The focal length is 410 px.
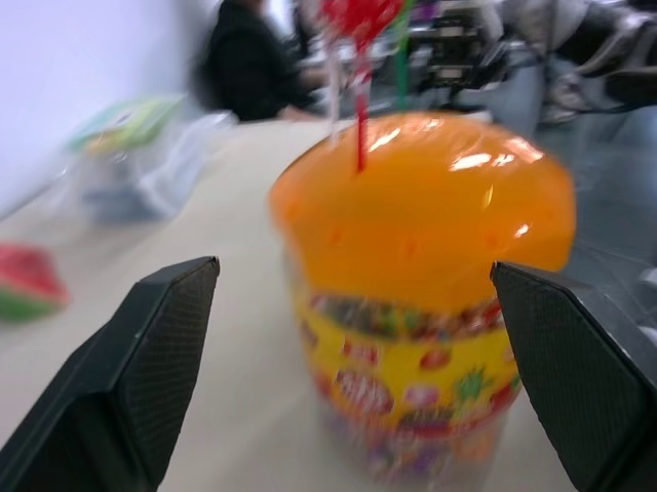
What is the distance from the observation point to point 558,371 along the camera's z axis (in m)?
0.073

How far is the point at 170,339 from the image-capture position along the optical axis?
2.80 inches

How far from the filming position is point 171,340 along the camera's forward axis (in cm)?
7.2

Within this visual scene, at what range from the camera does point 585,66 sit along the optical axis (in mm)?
399

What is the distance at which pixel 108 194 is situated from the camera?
562 millimetres

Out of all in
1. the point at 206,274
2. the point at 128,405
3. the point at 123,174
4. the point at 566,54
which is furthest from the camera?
the point at 123,174

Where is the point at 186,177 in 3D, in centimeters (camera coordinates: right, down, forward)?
(-21.5, -10.5, 61.7)

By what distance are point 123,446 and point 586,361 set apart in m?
0.074

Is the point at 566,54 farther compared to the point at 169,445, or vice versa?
the point at 566,54

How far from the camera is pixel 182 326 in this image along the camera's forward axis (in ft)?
0.252

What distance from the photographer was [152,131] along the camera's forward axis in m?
0.546

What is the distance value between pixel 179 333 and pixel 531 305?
0.071 metres

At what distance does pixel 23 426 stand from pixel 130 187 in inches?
22.18

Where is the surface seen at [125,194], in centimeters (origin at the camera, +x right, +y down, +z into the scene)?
(-28.1, -7.3, 56.3)

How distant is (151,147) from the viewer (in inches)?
21.51
